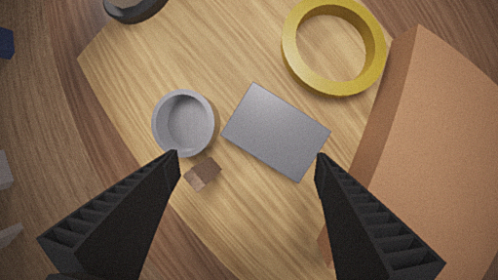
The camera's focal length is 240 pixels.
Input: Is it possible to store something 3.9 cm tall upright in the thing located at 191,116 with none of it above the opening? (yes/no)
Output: no
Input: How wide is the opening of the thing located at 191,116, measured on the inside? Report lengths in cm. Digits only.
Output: 4.9
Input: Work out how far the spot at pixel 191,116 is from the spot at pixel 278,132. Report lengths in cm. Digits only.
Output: 8.4
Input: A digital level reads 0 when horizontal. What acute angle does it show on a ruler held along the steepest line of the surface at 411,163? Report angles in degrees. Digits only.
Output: 0
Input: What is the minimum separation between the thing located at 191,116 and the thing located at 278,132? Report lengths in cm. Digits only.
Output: 0.5
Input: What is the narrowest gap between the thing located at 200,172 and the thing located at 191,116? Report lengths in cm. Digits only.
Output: 0.8
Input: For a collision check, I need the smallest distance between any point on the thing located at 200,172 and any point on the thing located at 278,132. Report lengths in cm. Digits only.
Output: 2.6
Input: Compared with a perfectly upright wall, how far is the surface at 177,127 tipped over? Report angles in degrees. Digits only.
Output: 90
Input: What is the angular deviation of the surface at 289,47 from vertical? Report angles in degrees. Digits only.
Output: 89
